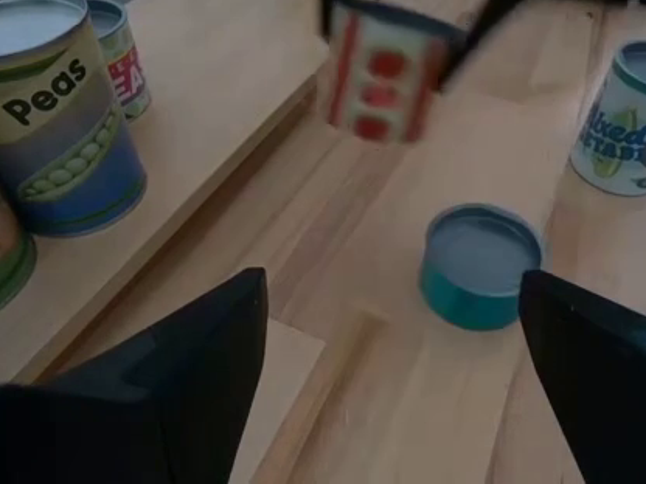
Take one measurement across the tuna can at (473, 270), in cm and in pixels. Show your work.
Physical size ≈ 7.6 cm
Edges: (451, 322), (500, 208)
Size in pixels = √((500 − 451)² + (322 − 208)²) = 124 px
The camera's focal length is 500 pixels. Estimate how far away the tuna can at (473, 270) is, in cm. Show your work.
Depth = focal length × physical size / size in pixels = 500 × 7.6 / 124 = 30.6 cm
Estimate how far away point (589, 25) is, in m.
0.543
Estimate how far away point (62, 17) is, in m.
0.221
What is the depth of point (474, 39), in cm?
22.8
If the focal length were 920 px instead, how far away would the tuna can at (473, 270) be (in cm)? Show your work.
Depth = focal length × physical size / size in pixels = 920 × 7.6 / 124 = 56.4 cm
